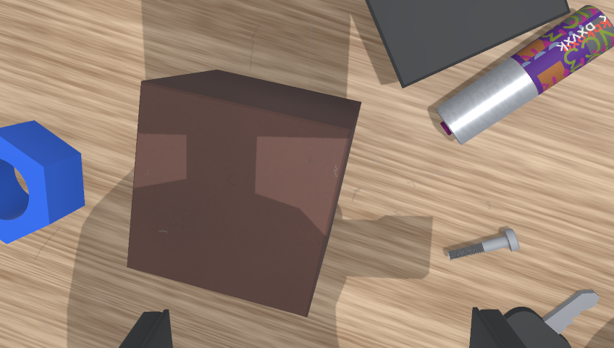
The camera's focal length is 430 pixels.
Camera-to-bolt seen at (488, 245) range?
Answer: 15.0 cm
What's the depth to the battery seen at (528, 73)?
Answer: 12.4 cm
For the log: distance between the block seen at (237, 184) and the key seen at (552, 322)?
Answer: 12.7 cm
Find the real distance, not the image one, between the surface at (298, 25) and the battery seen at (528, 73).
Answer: 7.2 cm
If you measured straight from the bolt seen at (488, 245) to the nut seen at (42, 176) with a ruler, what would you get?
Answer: 15.8 cm
